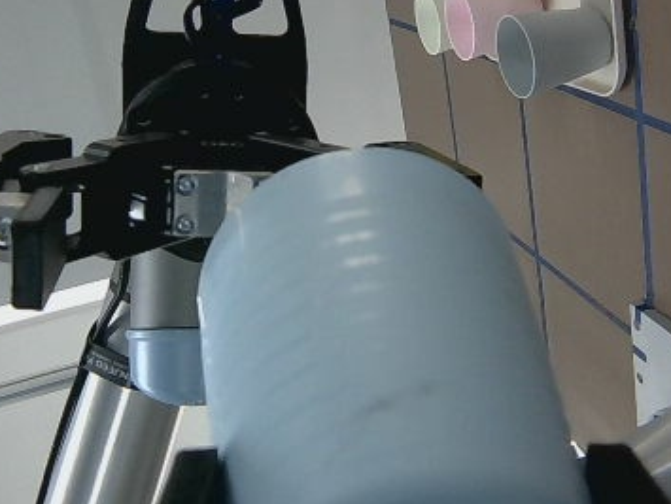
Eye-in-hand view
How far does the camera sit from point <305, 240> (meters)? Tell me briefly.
It's roughly 0.172m from the lens.

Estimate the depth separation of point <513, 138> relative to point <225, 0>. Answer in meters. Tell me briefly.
That's about 0.724m.

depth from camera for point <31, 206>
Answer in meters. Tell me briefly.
I'd estimate 0.216m.

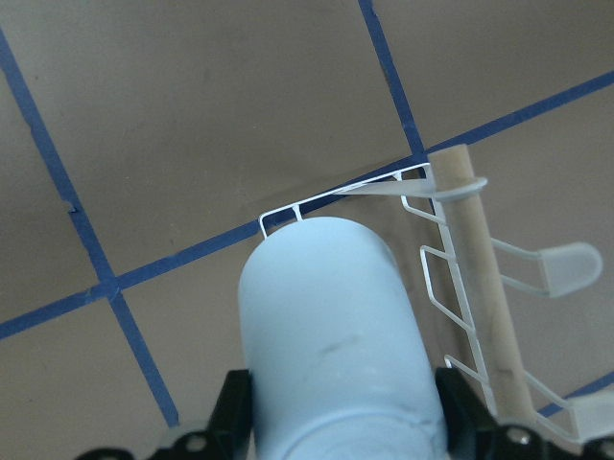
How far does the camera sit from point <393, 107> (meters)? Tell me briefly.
It's roughly 0.323m from the lens.

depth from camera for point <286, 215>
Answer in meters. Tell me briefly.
I'd estimate 0.313m.

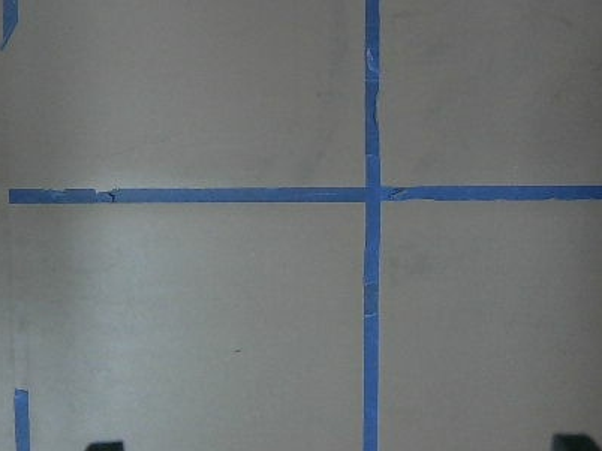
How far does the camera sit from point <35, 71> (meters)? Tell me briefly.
It's roughly 0.463m from the lens.

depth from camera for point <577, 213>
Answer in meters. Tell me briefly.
I'd estimate 0.482m.

